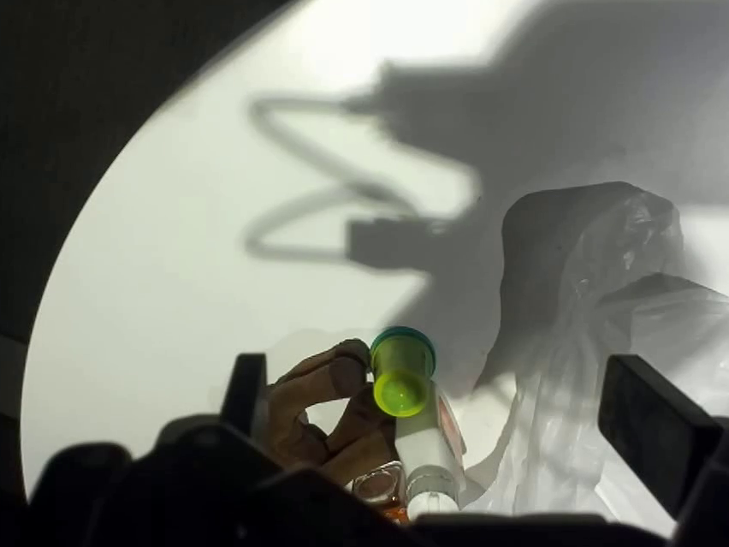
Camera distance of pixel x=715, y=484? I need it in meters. approximately 0.098 meters
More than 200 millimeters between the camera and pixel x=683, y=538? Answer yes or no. no
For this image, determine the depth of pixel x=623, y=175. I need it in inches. approximately 16.8 inches
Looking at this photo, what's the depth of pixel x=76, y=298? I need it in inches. approximately 19.4 inches
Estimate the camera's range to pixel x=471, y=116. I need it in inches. approximately 16.6 inches
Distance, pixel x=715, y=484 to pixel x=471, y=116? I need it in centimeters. approximately 35.1 centimeters
